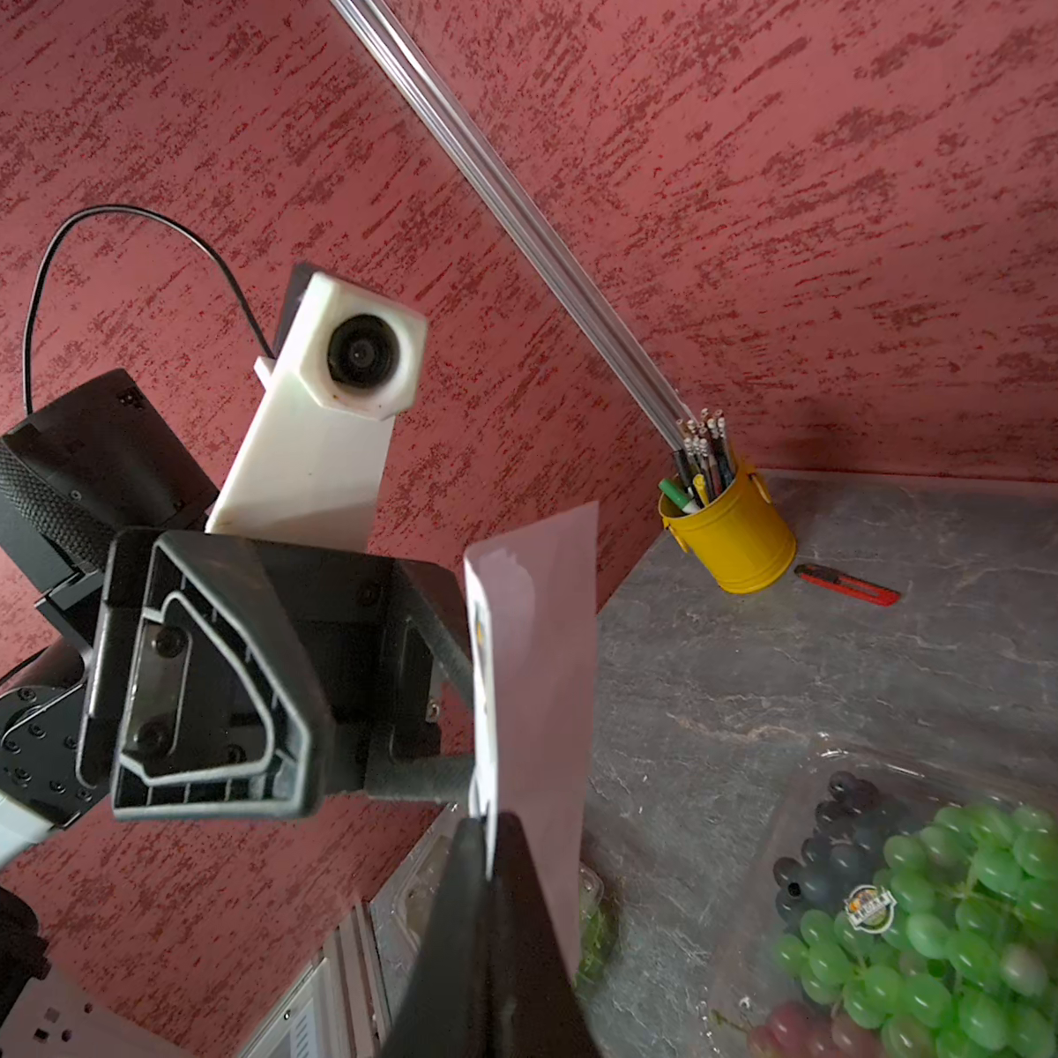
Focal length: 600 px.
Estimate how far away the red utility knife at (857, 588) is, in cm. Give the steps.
Physical size ~ 9.7 cm
Opposite edges: (795, 566), (897, 602)
Size in the image = sqrt((897 - 795)**2 + (602 - 566)**2) = 108 px
Distance = focal length * physical size / size in the image = 600 * 9.7 / 108 = 53.9 cm
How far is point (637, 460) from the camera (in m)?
0.85
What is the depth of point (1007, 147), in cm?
34.9
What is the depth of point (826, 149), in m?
0.42
